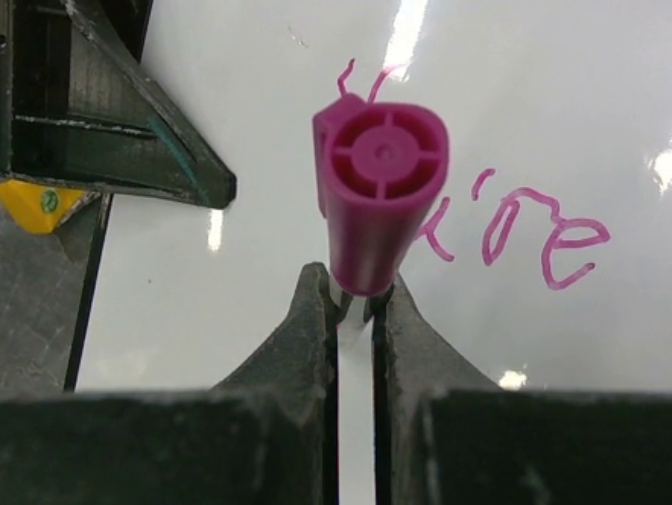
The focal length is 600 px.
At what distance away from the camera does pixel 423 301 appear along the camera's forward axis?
0.665 feet

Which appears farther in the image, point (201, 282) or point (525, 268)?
point (201, 282)

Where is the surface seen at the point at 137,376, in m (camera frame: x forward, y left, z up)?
(0.256, 0.082, -0.051)

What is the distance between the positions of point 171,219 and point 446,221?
0.111 metres

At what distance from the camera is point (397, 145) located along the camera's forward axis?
64 millimetres

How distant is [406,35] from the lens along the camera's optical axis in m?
0.195

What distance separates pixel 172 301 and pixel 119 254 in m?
0.032

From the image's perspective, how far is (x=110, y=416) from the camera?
0.039 m

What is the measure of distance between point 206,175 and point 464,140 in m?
0.096

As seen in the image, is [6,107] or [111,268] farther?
[111,268]

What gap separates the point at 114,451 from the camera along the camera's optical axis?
3.8 cm

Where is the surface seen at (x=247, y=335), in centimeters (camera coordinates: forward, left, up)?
(23.2, 3.4, -3.1)

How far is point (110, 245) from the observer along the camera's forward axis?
25.5cm

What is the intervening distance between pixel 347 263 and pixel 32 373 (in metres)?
0.336

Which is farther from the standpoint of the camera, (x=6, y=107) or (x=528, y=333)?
(x=6, y=107)

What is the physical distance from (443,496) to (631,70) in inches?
6.72

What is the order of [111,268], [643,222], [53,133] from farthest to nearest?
[111,268] > [53,133] > [643,222]

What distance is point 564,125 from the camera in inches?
7.02

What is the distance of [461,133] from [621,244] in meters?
0.060

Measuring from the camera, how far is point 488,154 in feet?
0.620

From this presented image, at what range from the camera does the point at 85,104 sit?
22.6cm

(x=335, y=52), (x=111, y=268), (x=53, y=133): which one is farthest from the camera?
(x=111, y=268)

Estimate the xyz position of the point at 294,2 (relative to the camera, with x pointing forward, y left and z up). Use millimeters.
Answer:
(209, 15, 90)
